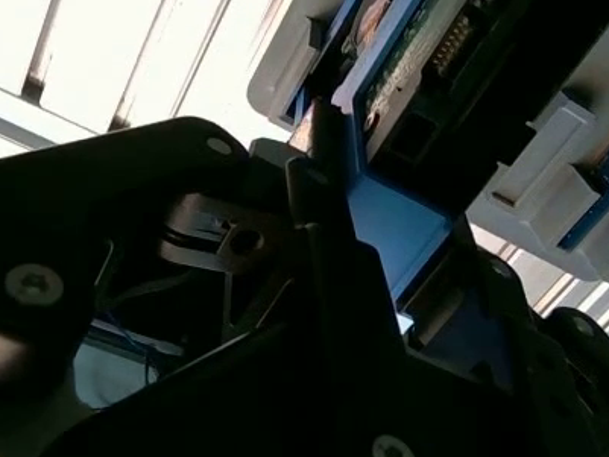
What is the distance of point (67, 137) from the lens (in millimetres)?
281

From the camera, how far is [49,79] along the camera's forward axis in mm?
266

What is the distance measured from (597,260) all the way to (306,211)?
235mm

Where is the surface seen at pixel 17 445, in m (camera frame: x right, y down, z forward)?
(-0.030, 0.023, 0.065)

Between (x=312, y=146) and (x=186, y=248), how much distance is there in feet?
0.12

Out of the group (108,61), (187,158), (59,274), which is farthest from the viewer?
(108,61)

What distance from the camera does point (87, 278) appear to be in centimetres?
7.6

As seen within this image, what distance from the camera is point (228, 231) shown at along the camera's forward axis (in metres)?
0.11

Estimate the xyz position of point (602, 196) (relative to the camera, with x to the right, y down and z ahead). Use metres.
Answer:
(0.131, -0.014, 0.258)

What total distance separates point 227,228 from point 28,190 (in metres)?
0.04

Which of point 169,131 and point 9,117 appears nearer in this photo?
point 169,131

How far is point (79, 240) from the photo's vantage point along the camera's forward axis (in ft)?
0.27

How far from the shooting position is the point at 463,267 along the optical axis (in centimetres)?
11.8

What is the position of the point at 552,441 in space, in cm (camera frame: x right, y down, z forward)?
(3.0, 2.6, 7.3)

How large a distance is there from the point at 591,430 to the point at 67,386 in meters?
0.07

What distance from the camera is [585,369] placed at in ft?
0.34

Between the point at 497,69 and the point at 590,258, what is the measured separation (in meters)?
0.22

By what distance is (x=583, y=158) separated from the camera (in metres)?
0.27

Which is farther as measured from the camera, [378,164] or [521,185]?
[521,185]

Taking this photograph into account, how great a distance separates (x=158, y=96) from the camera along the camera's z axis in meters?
0.27

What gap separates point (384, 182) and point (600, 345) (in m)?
0.05

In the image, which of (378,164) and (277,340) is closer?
(277,340)

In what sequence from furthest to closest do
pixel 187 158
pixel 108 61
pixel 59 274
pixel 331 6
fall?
pixel 108 61 → pixel 331 6 → pixel 187 158 → pixel 59 274
